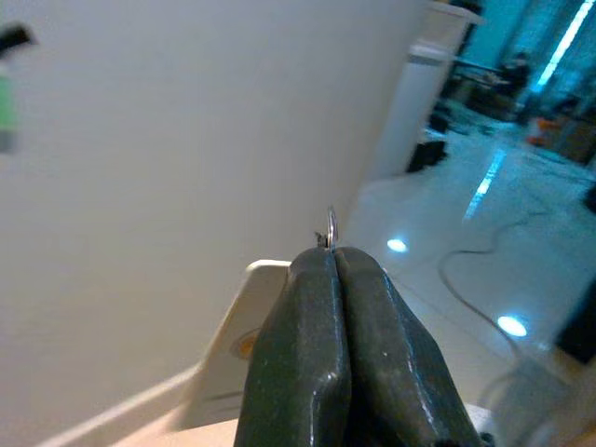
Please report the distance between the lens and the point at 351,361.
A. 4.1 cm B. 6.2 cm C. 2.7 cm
B.
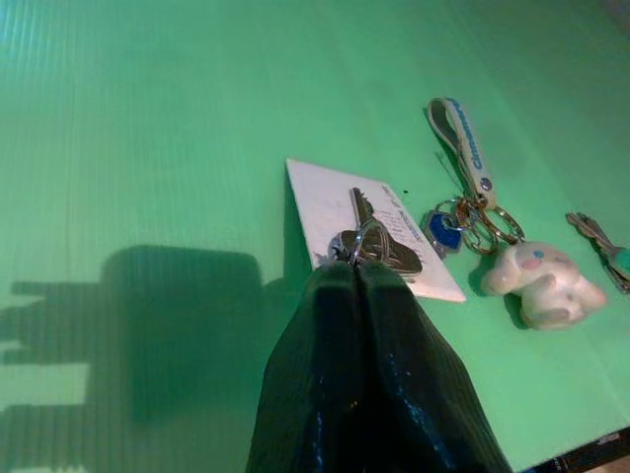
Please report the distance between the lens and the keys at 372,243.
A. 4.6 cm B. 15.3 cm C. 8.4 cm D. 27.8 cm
B.
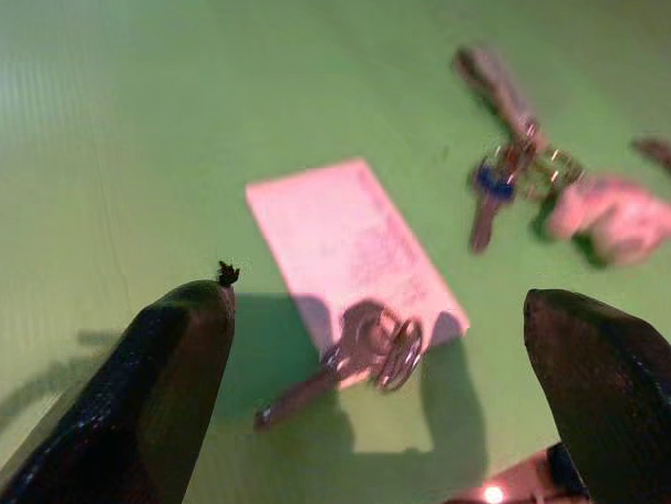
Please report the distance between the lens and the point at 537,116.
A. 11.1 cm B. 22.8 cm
B.
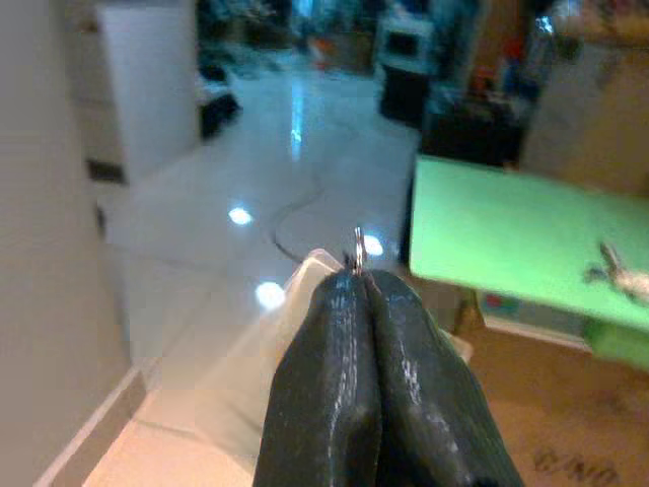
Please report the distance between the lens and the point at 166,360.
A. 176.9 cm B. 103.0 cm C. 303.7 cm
B.
